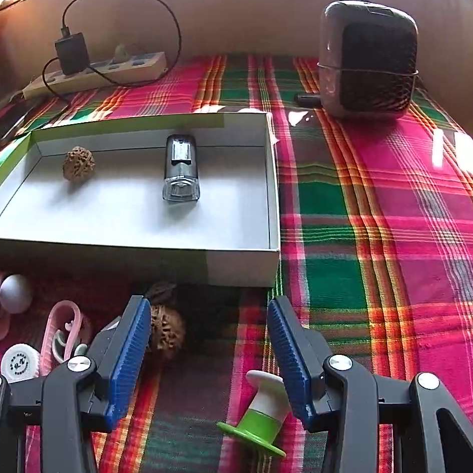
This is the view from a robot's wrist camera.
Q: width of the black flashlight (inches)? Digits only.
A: 0.9
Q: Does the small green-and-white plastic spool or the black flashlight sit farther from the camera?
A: black flashlight
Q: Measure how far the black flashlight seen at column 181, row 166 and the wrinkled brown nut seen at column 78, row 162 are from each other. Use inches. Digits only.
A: 3.6
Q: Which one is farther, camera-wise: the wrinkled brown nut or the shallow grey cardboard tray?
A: wrinkled brown nut
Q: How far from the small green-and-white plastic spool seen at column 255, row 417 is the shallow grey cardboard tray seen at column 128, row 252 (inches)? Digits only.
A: 4.1
